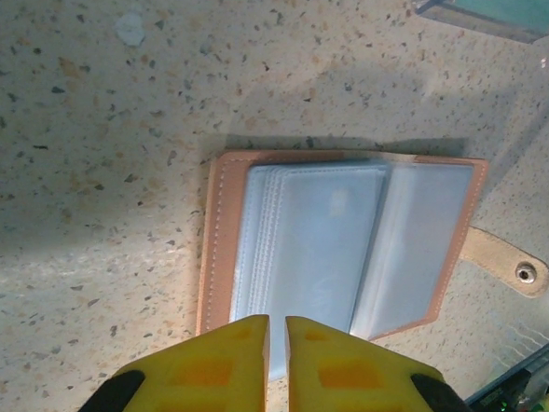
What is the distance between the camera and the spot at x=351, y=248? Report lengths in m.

about 0.154 m

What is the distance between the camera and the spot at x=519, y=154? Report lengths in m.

about 0.246 m

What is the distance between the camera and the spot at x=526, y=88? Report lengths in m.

about 0.219 m

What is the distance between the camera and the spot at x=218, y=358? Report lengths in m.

about 0.070 m

